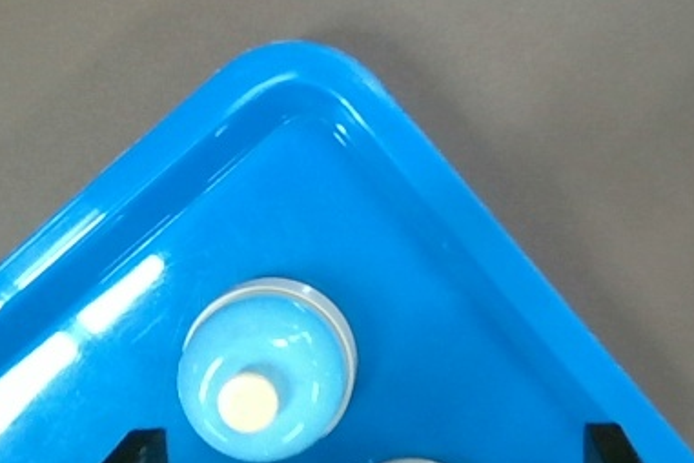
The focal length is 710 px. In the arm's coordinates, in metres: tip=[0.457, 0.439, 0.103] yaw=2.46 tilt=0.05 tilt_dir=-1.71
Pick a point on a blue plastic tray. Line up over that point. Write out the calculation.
Blue plastic tray: at (292, 170)
Where the gripper would land: (399, 318)
Gap right in the image: about -0.040 m
Gap up in the image: about 0.057 m
Image right, in the arm's axes = (cos(yaw), sin(yaw)) = (cos(2.46), sin(2.46)) = (-0.777, 0.630)
Image up, in the arm's axes = (-sin(yaw), cos(yaw)) = (-0.630, -0.777)
Move = gap right * image right + gap up * image up = -0.040 * (-0.777, 0.630) + 0.057 * (-0.630, -0.777) = (-0.005, -0.069) m
Target = tip + move = (0.457, 0.439) + (-0.005, -0.069) = (0.452, 0.370) m
Length of the move = sqrt((-0.005)^2 + (-0.069)^2) = 0.069 m
Lined up before the move (within 0.02 m)? 0.069 >= 0.02, so no
